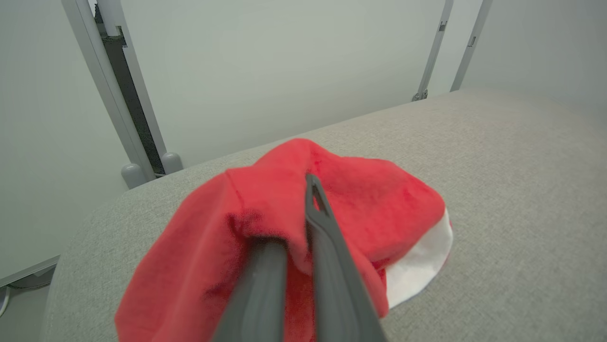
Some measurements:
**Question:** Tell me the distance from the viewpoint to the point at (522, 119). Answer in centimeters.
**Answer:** Approximately 41.4 cm

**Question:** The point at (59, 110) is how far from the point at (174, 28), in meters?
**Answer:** Approximately 0.239 m

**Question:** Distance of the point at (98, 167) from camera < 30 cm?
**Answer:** No

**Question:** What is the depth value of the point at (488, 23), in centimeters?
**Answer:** Approximately 72.8 cm

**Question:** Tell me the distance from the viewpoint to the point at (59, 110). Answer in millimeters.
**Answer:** Approximately 369 mm

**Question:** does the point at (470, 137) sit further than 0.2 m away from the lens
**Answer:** Yes

